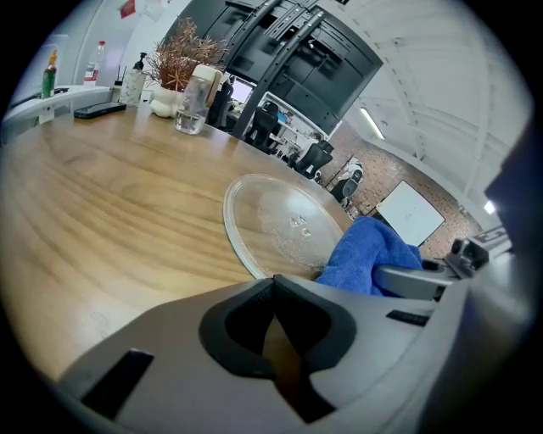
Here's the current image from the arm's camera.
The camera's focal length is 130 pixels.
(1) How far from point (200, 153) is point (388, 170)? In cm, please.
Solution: I get 470.2 centimetres.
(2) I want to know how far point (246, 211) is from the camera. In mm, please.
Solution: 166 millimetres, roughly.
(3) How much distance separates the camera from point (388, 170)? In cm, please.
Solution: Depth: 298.1 centimetres.
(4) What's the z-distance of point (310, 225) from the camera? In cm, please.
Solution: Estimated at 23.1 centimetres.
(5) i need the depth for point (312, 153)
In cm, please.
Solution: About 219.6 centimetres.
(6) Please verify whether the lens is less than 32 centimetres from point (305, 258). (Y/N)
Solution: Y.
